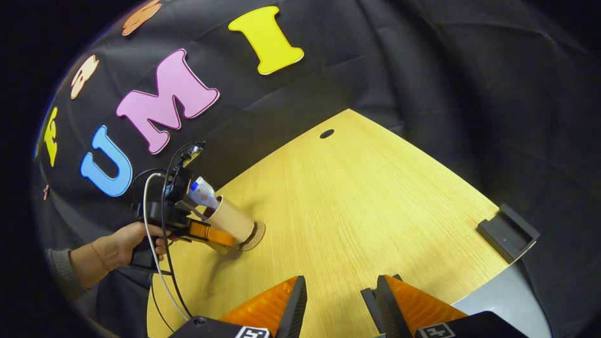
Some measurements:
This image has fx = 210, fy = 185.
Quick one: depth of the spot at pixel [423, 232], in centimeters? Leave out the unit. 20.6
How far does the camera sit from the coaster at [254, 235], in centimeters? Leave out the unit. 41.6
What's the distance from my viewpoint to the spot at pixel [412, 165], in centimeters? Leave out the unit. 31.4
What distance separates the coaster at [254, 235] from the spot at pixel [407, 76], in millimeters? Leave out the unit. 672
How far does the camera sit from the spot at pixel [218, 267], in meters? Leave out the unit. 0.414
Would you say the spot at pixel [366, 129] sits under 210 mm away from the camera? No
